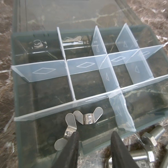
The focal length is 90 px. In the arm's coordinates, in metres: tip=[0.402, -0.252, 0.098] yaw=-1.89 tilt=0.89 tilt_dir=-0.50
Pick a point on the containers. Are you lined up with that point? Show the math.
Containers: pixel (51, 92)
Spot straight below the gripper: (84, 132)
Error right in the image: about -0.067 m
Error up in the image: about 0.065 m
Image right, in the arm's axes = (cos(yaw), sin(yaw)) = (cos(-1.89), sin(-1.89)) = (-0.314, -0.949)
Image up, in the arm's axes = (-sin(yaw), cos(yaw)) = (0.949, -0.314)
Move = error right * image right + error up * image up = -0.067 * (-0.314, -0.949) + 0.065 * (0.949, -0.314) = (0.083, 0.043) m
New position = tip + move = (0.402, -0.252) + (0.083, 0.043) = (0.485, -0.209) m
Length of the move = sqrt(0.083^2 + 0.043^2) = 0.093 m
Lined up (within 0.02 m)? 0.093 >= 0.02, so no
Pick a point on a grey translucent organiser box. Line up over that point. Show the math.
Grey translucent organiser box: pixel (167, 113)
Spot straight below the gripper: (84, 132)
Error right in the image: about 0.138 m
Error up in the image: about 0.028 m
Image right, in the arm's axes = (cos(yaw), sin(yaw)) = (cos(-1.89), sin(-1.89)) = (-0.314, -0.949)
Image up, in the arm's axes = (-sin(yaw), cos(yaw)) = (0.949, -0.314)
Move = error right * image right + error up * image up = 0.138 * (-0.314, -0.949) + 0.028 * (0.949, -0.314) = (-0.017, -0.140) m
New position = tip + move = (0.402, -0.252) + (-0.017, -0.140) = (0.385, -0.392) m
Length of the move = sqrt((-0.017)^2 + (-0.140)^2) = 0.141 m
Lined up before the move (within 0.02 m)? 0.141 >= 0.02, so no
